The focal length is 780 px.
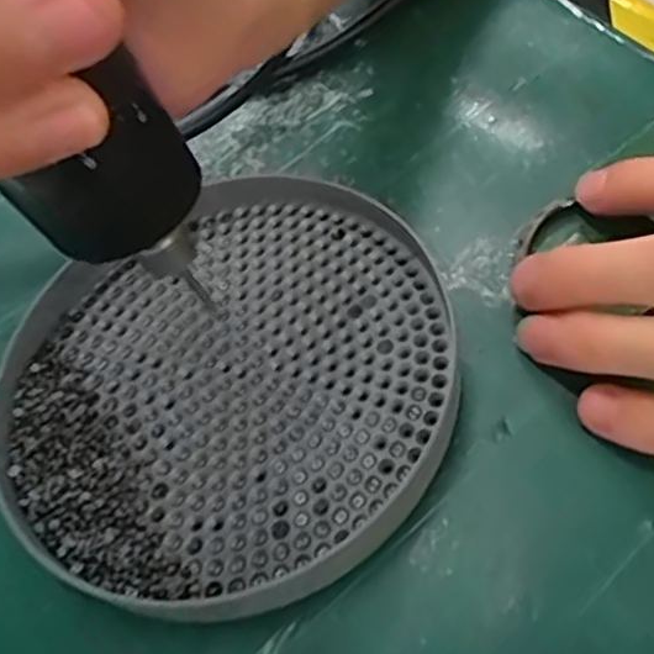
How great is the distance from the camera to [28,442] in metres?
0.216

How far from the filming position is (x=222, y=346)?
0.730 ft

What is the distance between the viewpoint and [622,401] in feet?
0.595

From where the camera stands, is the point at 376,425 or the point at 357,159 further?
the point at 357,159

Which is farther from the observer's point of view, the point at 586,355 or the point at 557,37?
the point at 557,37

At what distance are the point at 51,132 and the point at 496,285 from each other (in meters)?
0.127

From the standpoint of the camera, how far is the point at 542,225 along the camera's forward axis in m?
0.224

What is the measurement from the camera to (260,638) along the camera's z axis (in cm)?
19.3

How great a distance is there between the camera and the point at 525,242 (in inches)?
8.81

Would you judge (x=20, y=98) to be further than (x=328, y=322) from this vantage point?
No

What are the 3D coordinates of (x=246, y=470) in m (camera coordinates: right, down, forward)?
(-0.018, 0.034, 0.204)

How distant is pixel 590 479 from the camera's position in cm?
19.0

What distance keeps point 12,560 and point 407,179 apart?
0.144 metres

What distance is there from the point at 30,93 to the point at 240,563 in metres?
0.113

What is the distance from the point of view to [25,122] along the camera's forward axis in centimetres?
13.1

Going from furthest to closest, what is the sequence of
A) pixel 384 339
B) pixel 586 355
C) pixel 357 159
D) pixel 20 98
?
pixel 357 159
pixel 384 339
pixel 586 355
pixel 20 98

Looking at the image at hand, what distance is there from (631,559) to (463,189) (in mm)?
118

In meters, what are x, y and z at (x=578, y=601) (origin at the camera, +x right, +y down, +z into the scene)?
(0.057, 0.061, 0.178)

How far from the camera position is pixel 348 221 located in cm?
23.3

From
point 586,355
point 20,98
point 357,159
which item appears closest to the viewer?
point 20,98

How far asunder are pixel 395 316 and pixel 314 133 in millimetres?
82

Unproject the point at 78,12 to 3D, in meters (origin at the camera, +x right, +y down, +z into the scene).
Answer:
(-0.037, -0.049, 0.125)
